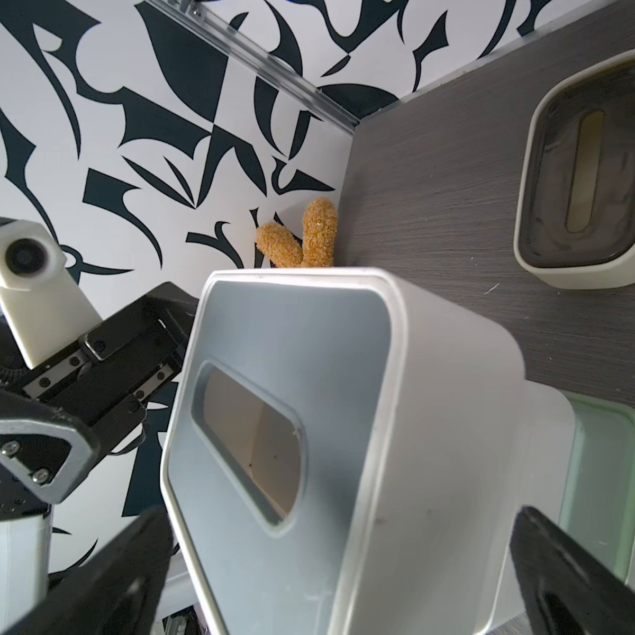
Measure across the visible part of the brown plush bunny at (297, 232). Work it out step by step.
True size ≈ 17.0 cm
Edge pixels: (256, 232), (336, 232)
Size in pixels = 336 − 256 = 80 px
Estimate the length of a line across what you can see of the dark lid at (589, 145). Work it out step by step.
True size ≈ 18.1 cm
Edge pixels: (575, 266), (598, 74)
Size in pixels = √((598 − 575)² + (266 − 74)²) = 193 px
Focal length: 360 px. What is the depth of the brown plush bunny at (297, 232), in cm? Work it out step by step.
Depth = focal length × true size / size in pixels = 360 × 17.0 / 80 = 76.5 cm
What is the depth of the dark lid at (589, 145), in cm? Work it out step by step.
Depth = focal length × true size / size in pixels = 360 × 18.1 / 193 = 33.8 cm
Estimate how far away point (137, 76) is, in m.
0.625
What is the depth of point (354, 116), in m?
0.825
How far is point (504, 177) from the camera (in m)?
0.496
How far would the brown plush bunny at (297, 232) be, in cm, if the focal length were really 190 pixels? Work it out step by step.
Depth = focal length × true size / size in pixels = 190 × 17.0 / 80 = 40.4 cm
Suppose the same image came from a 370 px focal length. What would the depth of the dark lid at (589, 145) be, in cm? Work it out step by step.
Depth = focal length × true size / size in pixels = 370 × 18.1 / 193 = 34.7 cm
